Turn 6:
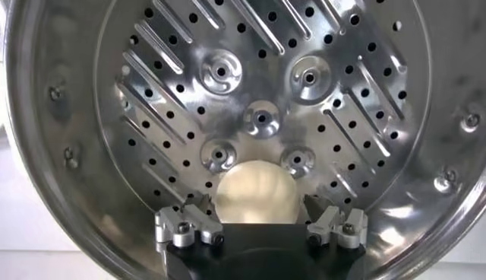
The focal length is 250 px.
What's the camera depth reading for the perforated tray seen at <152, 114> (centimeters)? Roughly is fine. ~23 centimeters.
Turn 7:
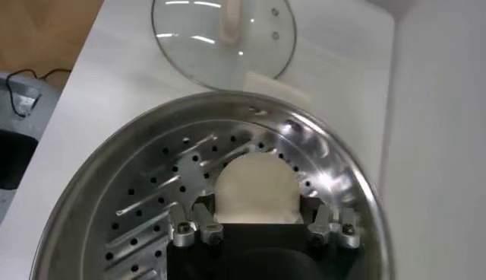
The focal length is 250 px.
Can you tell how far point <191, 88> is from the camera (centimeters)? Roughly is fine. ~45 centimeters.
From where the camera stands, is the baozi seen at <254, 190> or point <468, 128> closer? The baozi seen at <254, 190>.
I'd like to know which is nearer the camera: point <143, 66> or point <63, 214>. Point <63, 214>.
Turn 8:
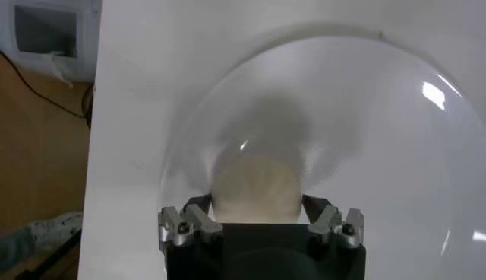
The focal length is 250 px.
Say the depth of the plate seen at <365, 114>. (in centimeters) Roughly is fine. ~24 centimeters.
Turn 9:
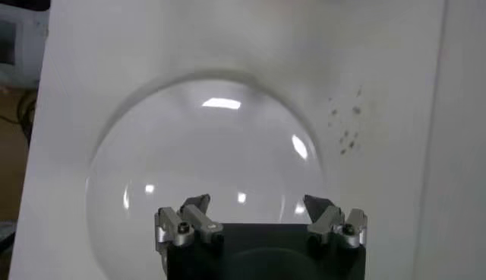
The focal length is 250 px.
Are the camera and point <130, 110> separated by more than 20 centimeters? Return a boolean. True
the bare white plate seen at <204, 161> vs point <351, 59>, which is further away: Point <351, 59>.
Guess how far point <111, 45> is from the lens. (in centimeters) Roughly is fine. ~32 centimeters.
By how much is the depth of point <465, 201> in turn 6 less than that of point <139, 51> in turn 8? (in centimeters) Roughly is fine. 5 centimeters.
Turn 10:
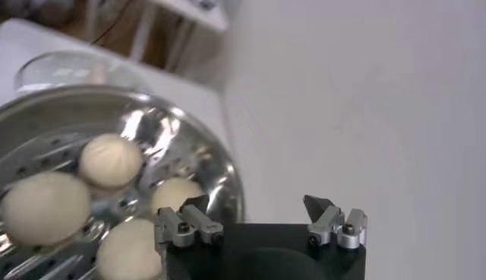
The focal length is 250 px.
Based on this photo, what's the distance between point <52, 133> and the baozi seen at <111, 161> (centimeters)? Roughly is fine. ~9 centimeters.
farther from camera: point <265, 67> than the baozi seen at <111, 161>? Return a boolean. True
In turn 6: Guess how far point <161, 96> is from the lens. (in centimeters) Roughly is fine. ~22 centimeters.
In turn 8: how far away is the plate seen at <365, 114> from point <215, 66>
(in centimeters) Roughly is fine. ~15 centimeters.
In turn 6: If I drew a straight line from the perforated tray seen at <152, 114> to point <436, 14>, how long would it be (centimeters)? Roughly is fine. ~23 centimeters.
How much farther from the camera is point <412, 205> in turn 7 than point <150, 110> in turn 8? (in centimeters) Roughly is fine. 20 centimeters.
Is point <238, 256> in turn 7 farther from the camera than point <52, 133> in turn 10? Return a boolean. False
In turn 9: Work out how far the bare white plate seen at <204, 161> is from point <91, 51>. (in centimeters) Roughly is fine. ~20 centimeters.
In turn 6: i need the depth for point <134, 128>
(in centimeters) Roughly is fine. ~23 centimeters.
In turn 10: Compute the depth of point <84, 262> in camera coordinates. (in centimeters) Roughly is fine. ~28 centimeters.
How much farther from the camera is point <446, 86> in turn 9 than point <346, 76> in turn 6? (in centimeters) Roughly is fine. 23 centimeters.
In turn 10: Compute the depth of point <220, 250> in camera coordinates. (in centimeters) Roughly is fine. ~14 centimeters.
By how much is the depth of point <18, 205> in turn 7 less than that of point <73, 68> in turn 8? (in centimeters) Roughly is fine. 38 centimeters.
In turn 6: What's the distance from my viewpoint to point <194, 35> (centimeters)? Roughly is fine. ~20 centimeters.
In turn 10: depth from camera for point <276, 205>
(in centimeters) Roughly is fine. ~55 centimeters.
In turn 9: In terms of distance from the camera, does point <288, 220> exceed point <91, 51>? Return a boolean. True
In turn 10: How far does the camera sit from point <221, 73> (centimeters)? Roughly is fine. ~99 centimeters.
